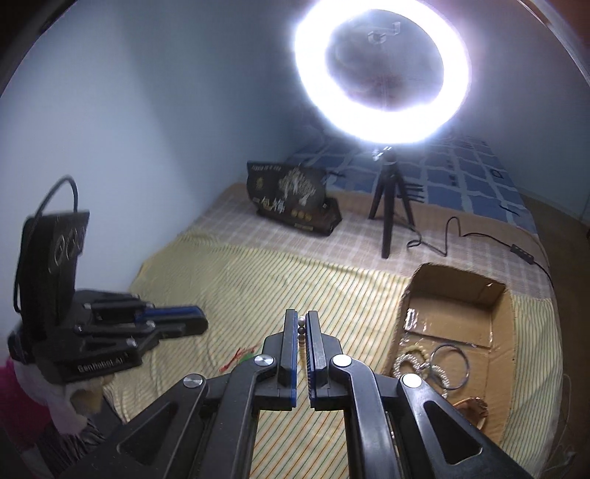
What depth would a depth sensor at the camera report for point (254, 290)?
About 41.5 cm.
When you look at this photo, can you tell me which of the two, point (421, 251) or point (159, 321), is positioned farther away from the camera that took it?
Point (421, 251).
Can you tell if point (198, 358) is closer to the camera than point (240, 244)? Write 1 for yes and 0 for no.
1
Taking 80 cm as the threshold, is point (417, 220) beyond it from the camera? Write 1 for yes and 0 for no.
0
